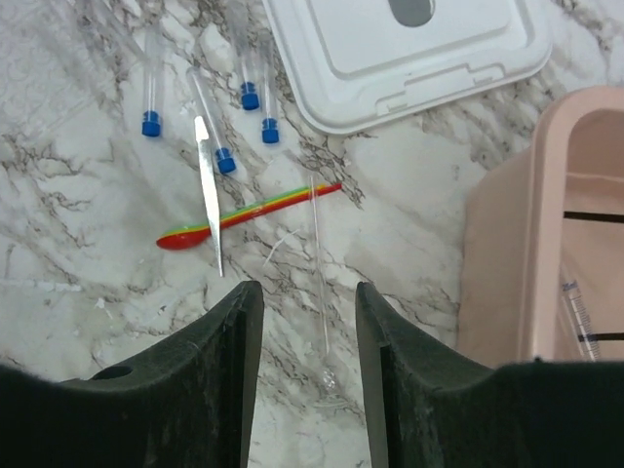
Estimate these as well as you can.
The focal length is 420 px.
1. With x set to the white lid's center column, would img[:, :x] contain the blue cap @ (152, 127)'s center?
yes
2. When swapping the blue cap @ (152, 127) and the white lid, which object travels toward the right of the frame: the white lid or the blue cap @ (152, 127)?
the blue cap
